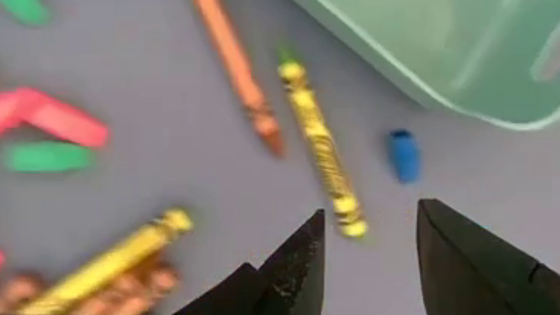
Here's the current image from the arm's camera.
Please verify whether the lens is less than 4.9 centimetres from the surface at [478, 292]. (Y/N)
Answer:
N.
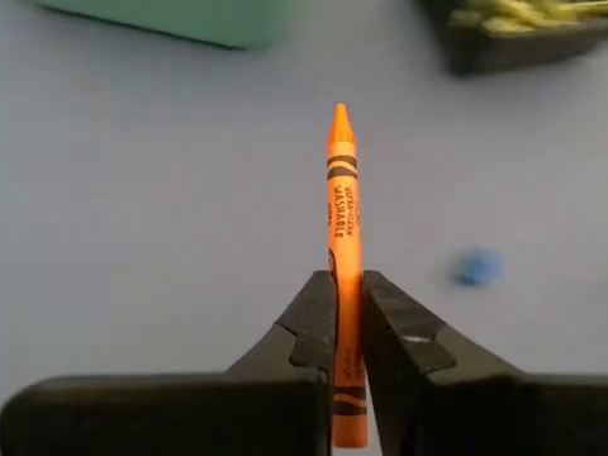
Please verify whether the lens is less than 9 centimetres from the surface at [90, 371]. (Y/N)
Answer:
N.
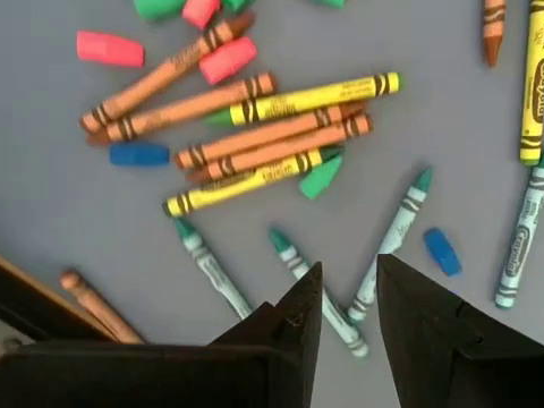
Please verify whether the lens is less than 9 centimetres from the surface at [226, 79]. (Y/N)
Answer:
N.
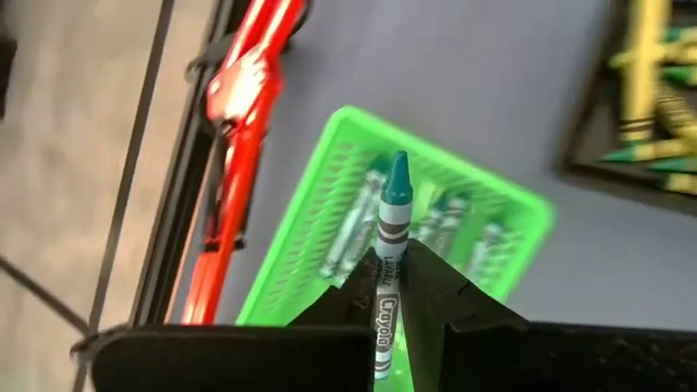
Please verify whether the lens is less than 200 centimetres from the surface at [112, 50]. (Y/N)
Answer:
Y.
